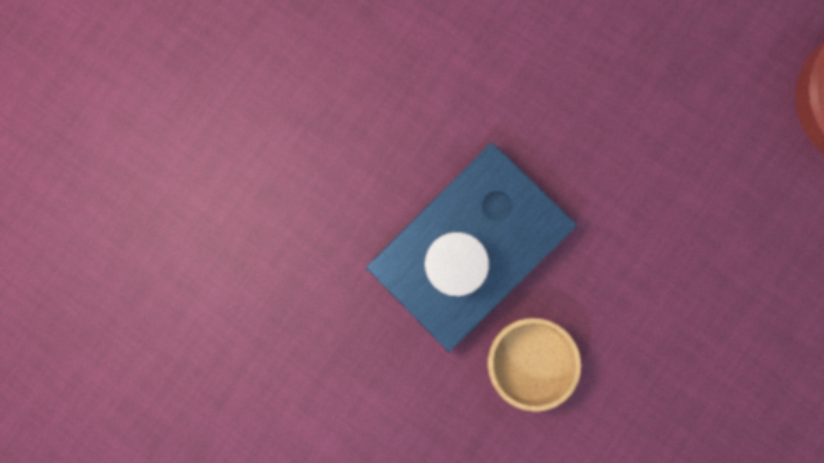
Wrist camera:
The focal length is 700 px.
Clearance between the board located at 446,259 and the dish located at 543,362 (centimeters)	1.3 centimeters
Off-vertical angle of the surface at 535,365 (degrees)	90°
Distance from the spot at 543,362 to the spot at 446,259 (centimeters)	9.0 centimeters
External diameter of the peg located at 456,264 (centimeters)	3.6 centimeters
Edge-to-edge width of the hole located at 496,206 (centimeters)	1.8 centimeters
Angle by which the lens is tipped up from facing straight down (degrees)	5°
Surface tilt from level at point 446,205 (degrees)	0°
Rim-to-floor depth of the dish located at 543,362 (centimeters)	1.4 centimeters
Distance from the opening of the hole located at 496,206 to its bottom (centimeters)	0.6 centimeters
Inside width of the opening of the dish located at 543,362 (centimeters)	4.8 centimeters
